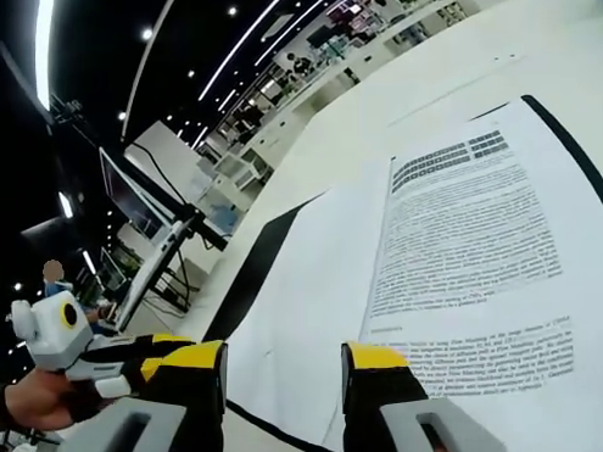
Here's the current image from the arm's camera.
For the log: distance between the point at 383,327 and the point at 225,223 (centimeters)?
That's roughly 387.1 centimeters.

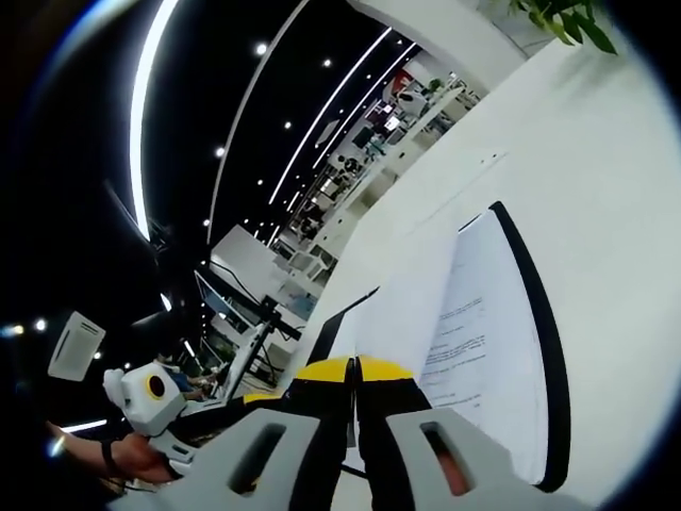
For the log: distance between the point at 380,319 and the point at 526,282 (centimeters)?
That's roughly 22.2 centimeters.

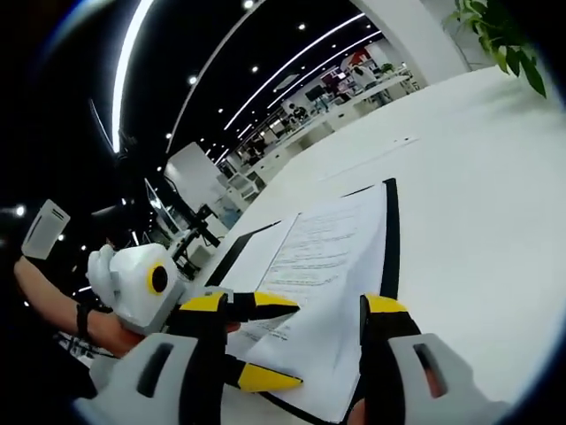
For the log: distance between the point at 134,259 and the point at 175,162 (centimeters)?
That's roughly 499.7 centimeters.

